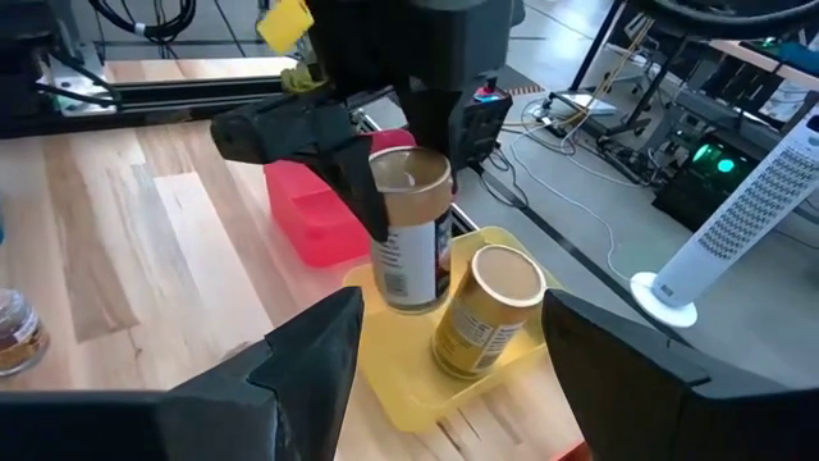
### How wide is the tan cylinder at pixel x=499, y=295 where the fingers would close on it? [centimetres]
5 centimetres

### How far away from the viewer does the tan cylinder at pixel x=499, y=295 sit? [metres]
0.29 metres

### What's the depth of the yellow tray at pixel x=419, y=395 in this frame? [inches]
14 inches

